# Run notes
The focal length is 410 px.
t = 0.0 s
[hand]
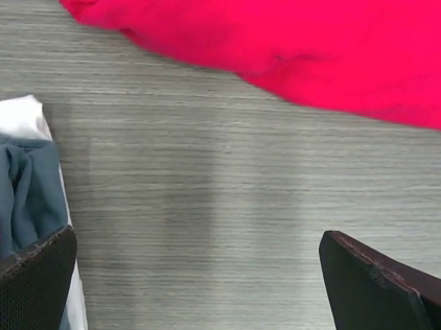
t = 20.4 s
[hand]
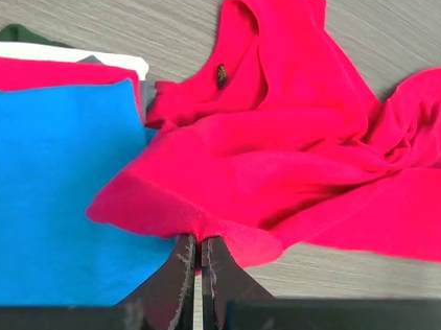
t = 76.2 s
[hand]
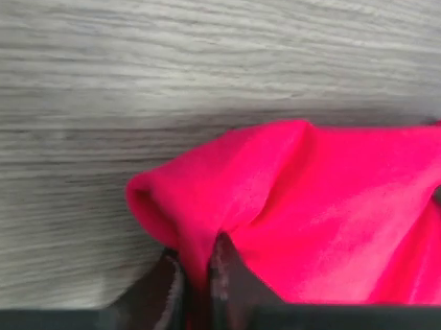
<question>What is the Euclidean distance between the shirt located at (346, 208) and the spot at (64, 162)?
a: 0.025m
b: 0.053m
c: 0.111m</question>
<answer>c</answer>
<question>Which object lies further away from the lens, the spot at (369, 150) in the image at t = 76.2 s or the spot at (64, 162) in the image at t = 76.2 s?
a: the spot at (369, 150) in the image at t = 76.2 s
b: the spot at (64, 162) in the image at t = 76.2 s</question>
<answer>a</answer>
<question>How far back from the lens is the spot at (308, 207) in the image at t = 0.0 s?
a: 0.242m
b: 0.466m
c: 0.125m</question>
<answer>a</answer>
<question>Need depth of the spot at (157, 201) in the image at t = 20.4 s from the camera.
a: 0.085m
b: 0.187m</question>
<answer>b</answer>
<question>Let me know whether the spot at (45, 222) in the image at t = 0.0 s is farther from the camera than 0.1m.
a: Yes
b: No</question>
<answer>a</answer>
